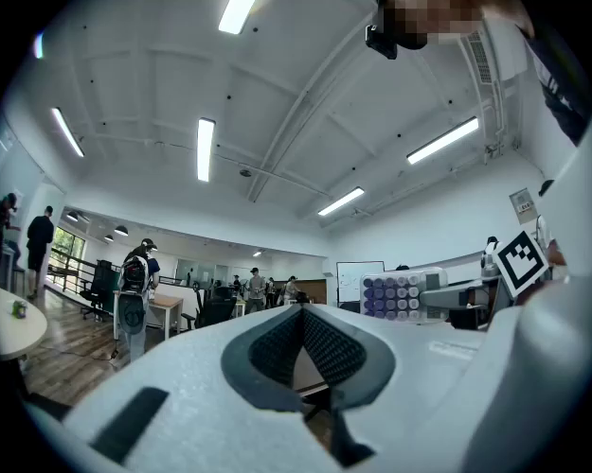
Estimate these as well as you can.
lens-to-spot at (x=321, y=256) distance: 456 centimeters
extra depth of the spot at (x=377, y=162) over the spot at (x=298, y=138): 32 centimeters
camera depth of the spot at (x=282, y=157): 237 centimeters
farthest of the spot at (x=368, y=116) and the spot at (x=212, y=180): the spot at (x=212, y=180)
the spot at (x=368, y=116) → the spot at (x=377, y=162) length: 92 centimeters
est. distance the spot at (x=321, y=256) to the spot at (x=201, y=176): 388 centimeters
